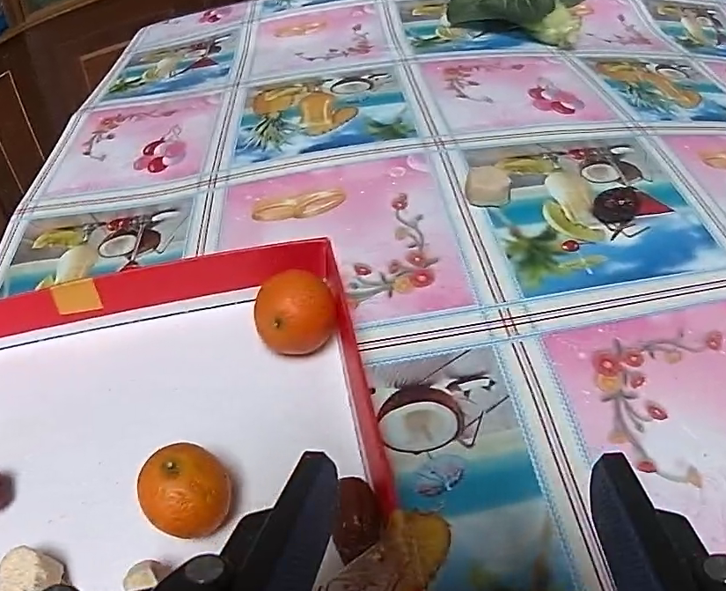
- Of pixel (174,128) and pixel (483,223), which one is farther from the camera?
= pixel (174,128)
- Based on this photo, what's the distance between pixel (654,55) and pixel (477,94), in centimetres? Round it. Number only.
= 22
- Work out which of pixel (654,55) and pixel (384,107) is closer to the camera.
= pixel (384,107)
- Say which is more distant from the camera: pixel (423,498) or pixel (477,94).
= pixel (477,94)
